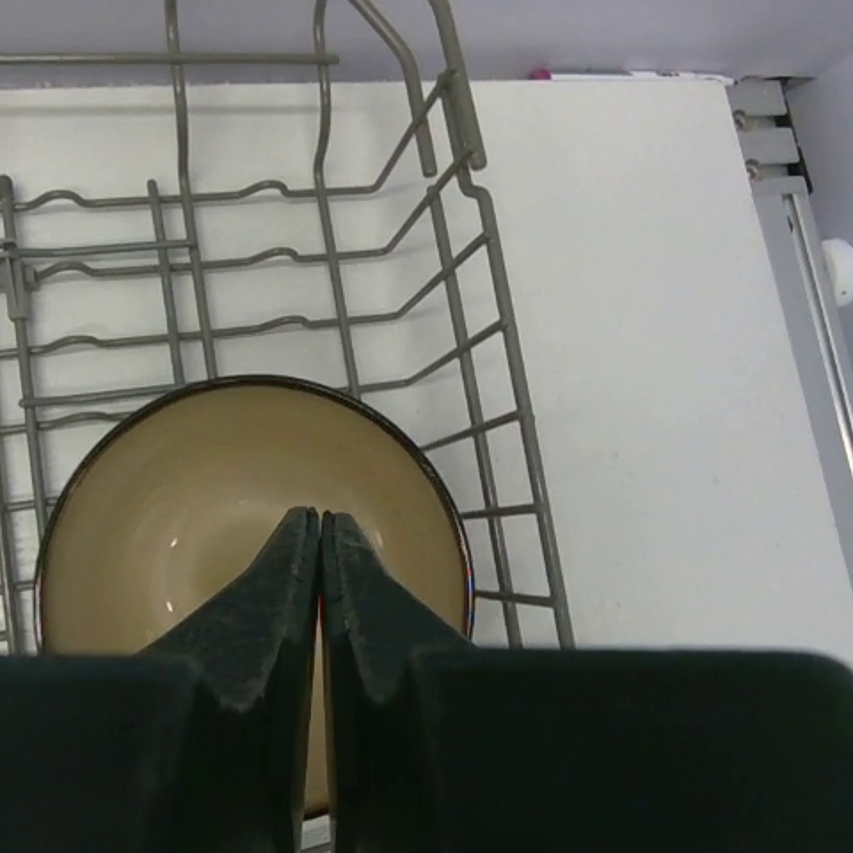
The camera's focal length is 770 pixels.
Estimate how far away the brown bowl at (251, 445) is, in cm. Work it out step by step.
Physical size ≈ 12.1 cm
Edges: (50, 522), (451, 499)
Apparent size = sqrt((451 - 50)^2 + (522 - 499)^2) = 402 px
Depth = focal length * physical size / apparent size = 770 * 12.1 / 402 = 23.2 cm
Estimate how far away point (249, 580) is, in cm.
10.3
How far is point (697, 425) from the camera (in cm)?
37.3
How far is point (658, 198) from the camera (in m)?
0.39
